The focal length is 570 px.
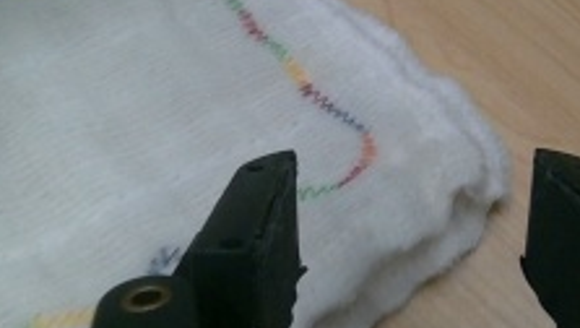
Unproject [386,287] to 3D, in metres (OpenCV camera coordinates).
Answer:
(0.026, 0.033, 0.148)

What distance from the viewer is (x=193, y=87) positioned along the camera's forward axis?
7.06 inches

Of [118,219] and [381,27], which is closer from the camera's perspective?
[118,219]

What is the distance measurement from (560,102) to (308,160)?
0.282ft

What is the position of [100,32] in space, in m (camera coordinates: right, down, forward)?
(-0.059, -0.042, 0.187)

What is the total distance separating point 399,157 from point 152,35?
8.8 cm

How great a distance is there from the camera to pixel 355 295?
14.6 cm

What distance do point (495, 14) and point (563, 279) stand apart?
135mm

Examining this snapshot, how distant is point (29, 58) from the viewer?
0.599ft

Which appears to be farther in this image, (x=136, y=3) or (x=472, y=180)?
(x=136, y=3)

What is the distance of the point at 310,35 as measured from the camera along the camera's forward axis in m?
0.188

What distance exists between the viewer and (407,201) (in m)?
0.156

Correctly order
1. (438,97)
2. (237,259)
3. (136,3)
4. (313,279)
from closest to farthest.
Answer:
1. (237,259)
2. (313,279)
3. (438,97)
4. (136,3)

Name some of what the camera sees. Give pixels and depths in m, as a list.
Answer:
- cloth (74, 165): 0.166 m

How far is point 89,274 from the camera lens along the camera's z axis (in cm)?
15.2

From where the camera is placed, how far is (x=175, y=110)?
17.5cm

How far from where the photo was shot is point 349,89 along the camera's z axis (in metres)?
0.178

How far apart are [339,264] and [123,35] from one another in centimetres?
10.1
